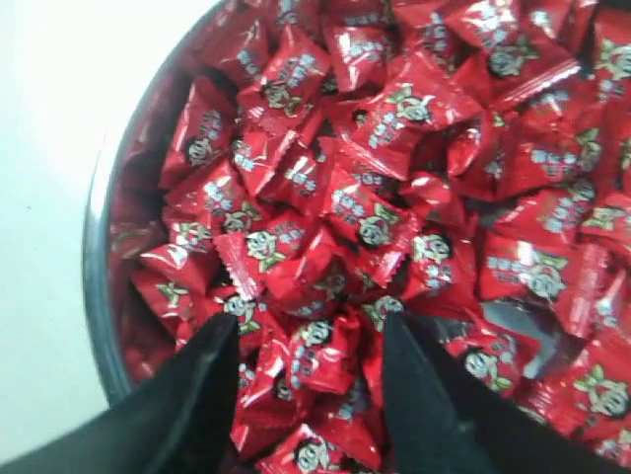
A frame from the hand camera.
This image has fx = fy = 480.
The picture puts the point at (476, 328) at a depth of 160 millimeters.
The camera sees the point at (159, 255) at a depth of 178 millimeters.
Looking at the point at (444, 66) and the point at (77, 76), the one further back is the point at (77, 76).
The point at (504, 334) lies at roughly 161 millimeters from the camera.
From the look of it, the point at (85, 192) is 222 millimeters from the camera.
